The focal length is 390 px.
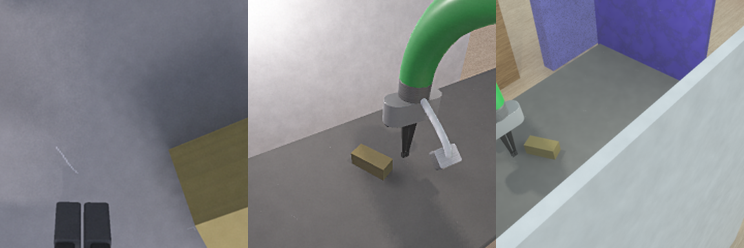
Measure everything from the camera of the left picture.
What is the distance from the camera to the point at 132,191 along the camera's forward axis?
0.18 m

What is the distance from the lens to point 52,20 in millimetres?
128

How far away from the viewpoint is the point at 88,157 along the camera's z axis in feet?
0.55

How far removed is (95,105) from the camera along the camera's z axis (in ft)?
0.50

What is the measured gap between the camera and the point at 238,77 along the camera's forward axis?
15.3 cm

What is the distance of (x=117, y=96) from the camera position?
0.15 m

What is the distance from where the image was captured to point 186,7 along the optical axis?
133 millimetres

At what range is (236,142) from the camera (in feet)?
0.52
